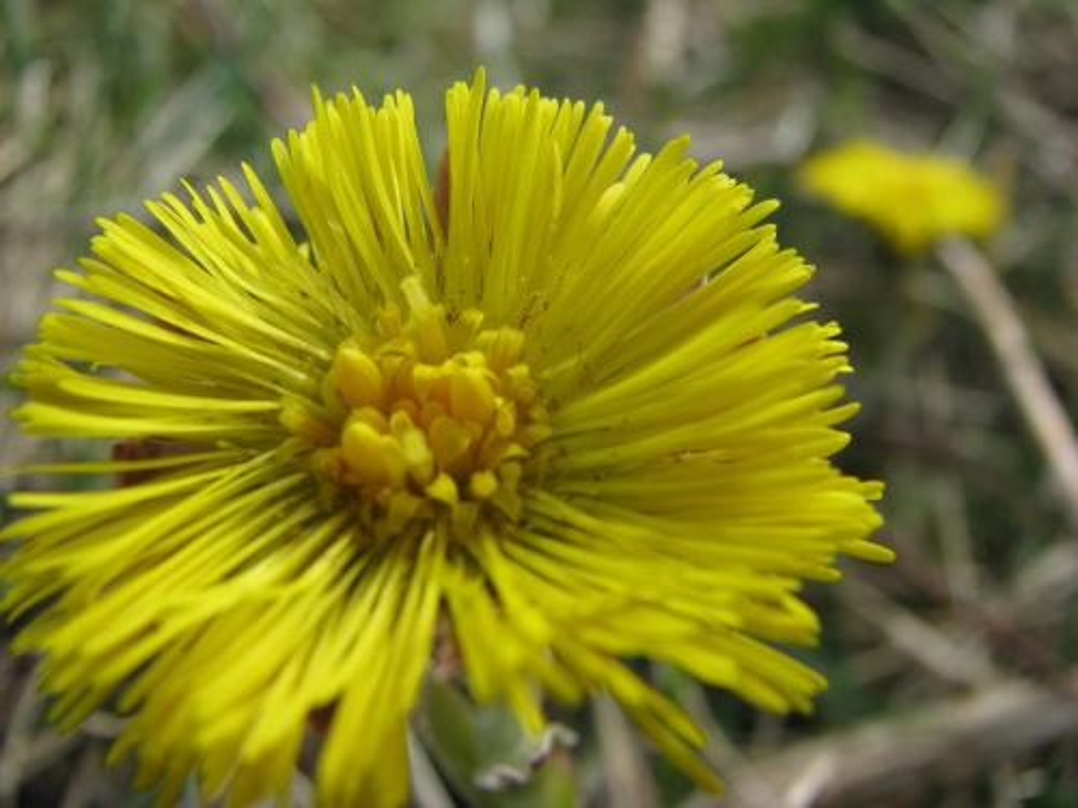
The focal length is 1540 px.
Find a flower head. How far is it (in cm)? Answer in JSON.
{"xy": [904, 192], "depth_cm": 19.6}
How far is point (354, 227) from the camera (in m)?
0.114
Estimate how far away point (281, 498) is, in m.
0.110
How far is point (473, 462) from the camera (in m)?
0.109
